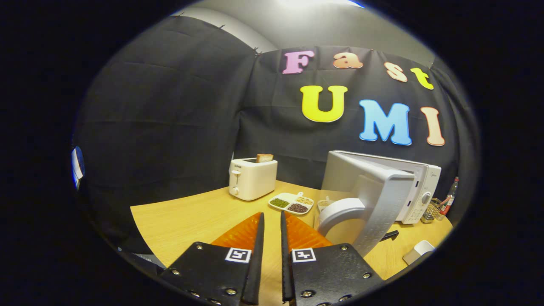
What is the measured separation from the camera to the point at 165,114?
1.750ft

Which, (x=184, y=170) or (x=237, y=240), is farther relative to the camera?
(x=184, y=170)

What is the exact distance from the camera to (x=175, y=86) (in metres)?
0.52

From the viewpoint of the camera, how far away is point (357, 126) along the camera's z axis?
2.252 ft

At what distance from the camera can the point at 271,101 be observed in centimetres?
90.5

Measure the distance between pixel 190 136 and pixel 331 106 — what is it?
86.8 cm

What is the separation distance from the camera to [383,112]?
59.5 centimetres

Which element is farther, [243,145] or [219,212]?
[243,145]

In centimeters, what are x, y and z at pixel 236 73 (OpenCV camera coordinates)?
(-30.4, -74.3, 83.9)

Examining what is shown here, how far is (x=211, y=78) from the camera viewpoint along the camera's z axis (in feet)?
2.29

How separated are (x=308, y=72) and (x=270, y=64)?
0.35m

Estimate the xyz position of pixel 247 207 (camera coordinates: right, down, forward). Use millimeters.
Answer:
(-100, 194, 446)

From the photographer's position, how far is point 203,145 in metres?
0.78

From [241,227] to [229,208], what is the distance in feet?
1.18

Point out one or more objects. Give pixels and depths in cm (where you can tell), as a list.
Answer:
- small bowl [290, 203]: 47.3 cm
- white microwave [423, 187]
- white toaster [252, 178]: 47.9 cm
- orange ribbed plate [238, 233]: 9.0 cm
- bottle [450, 197]
- wooden table [182, 216]: 30.0 cm

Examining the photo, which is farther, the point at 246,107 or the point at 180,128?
the point at 246,107

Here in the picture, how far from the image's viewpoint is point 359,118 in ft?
2.22

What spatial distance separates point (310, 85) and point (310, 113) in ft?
0.81
